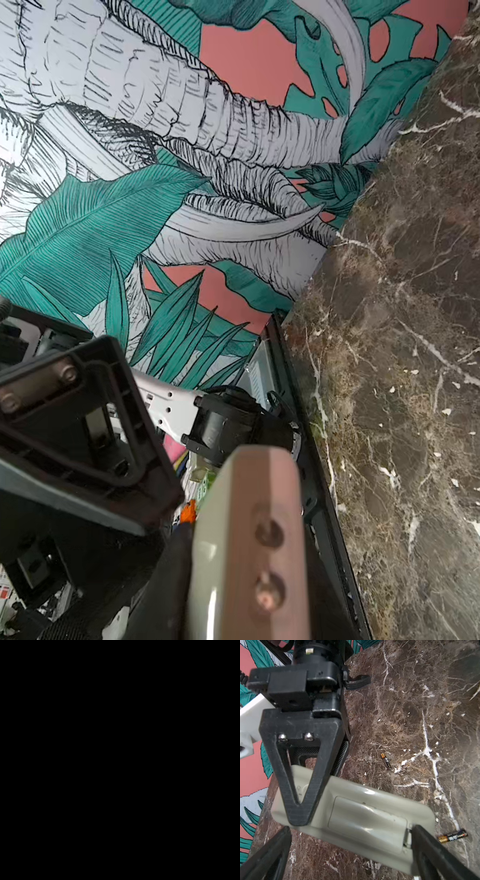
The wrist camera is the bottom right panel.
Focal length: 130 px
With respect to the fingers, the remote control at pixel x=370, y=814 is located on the right.
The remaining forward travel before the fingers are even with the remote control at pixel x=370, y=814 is one centimetre.
